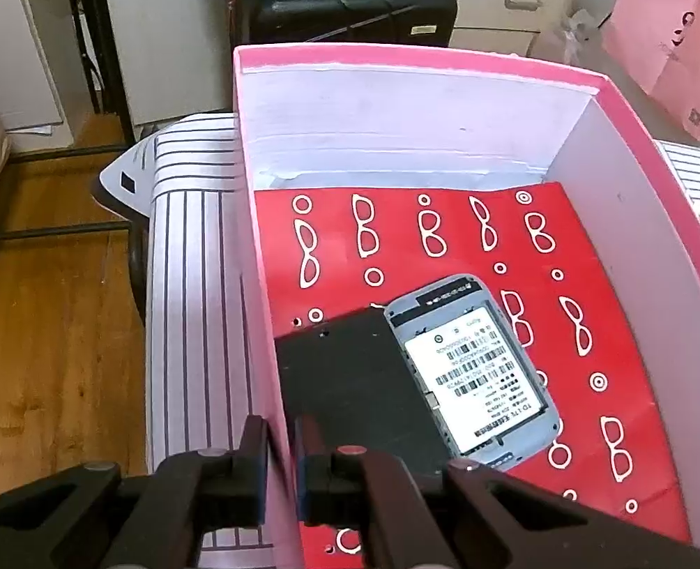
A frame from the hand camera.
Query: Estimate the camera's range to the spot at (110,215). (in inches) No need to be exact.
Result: about 40 inches
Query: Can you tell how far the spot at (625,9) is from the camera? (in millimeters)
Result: about 837 millimeters
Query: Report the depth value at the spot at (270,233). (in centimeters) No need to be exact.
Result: about 27 centimeters
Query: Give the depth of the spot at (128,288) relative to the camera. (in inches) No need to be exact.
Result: about 38 inches
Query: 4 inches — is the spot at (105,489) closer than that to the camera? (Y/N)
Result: Y
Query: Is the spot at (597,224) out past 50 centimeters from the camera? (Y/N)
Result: N
